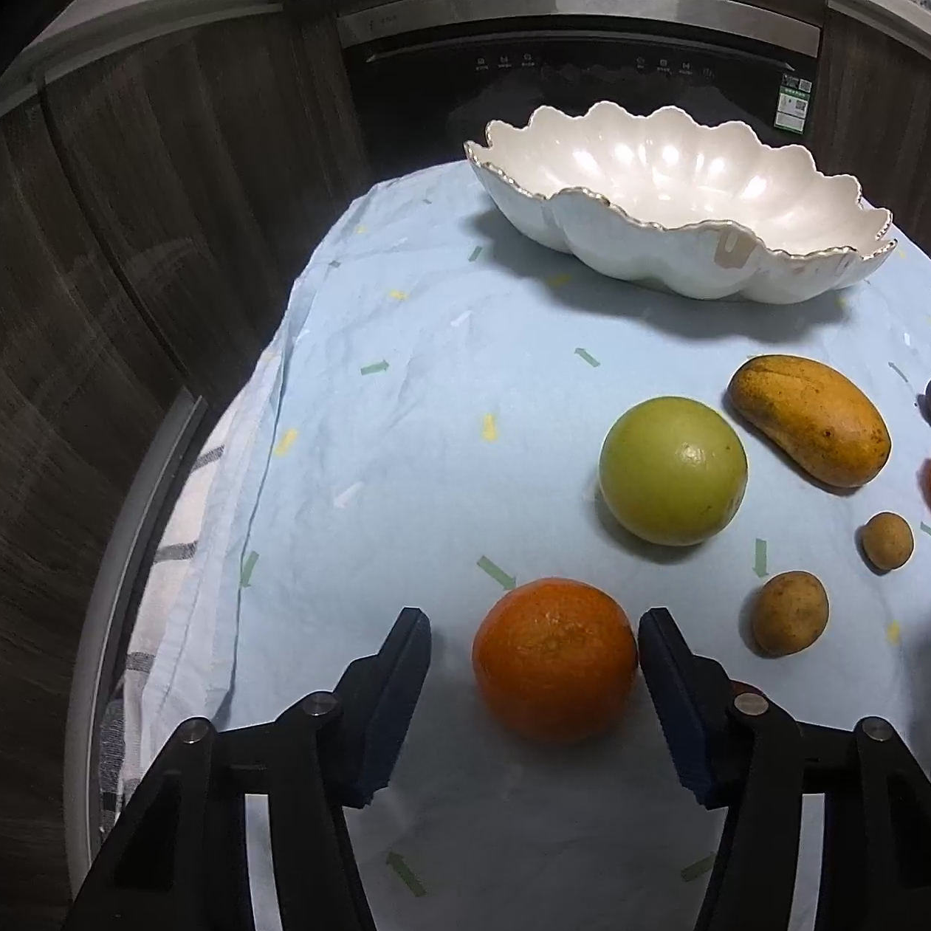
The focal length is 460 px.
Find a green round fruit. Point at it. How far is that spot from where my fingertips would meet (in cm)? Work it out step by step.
Where the fingertips would meet: at (532, 619), depth: about 13.1 cm
Green round fruit: at (672, 457), depth: about 12.4 cm
Forward = object depth - fingertip depth = 12.4 - 13.1 = -0.7 cm
Right of the fingertips: about 3.9 cm
Down from the fingertips: about -4.7 cm
Total distance = sqrt(forward^2 + right^2 + down^2) = sqrt((-0.7)^2 + 3.9^2 + (-4.7)^2) = 6.1 cm
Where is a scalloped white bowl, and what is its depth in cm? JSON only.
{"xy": [668, 201], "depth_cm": 29.0}
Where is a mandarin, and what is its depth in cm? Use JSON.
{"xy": [553, 647], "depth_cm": 10.5}
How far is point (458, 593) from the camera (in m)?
0.15
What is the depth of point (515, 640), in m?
0.11
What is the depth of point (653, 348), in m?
0.21
